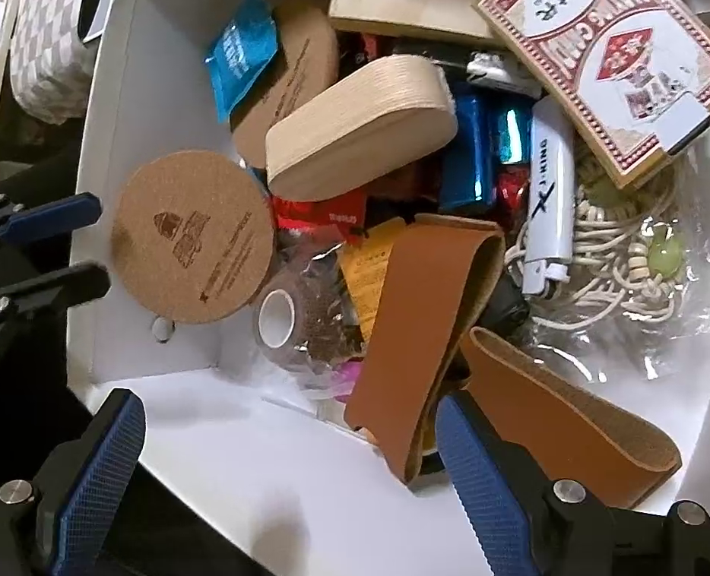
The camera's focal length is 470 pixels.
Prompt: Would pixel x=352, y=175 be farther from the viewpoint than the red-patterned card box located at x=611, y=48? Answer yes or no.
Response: yes

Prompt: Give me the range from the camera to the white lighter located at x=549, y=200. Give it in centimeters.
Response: about 15.4 cm

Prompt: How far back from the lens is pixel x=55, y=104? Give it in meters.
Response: about 0.509 m

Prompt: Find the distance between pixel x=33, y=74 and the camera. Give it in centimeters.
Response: about 47.1 cm

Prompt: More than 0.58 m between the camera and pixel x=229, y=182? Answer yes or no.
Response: no

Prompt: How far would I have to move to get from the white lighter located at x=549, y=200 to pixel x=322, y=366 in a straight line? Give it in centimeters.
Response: about 13.4 cm

